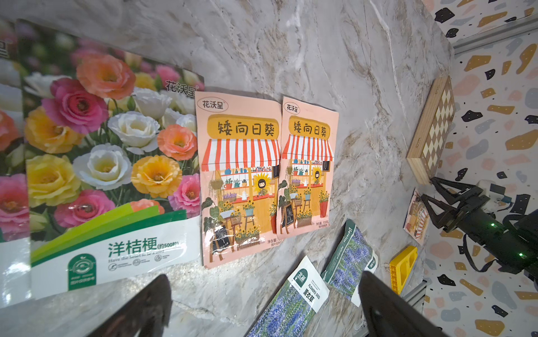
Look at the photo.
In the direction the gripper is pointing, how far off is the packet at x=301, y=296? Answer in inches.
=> I'd say 4.8 in.
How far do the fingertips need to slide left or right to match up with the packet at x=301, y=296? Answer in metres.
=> 0.056 m right, roughly.
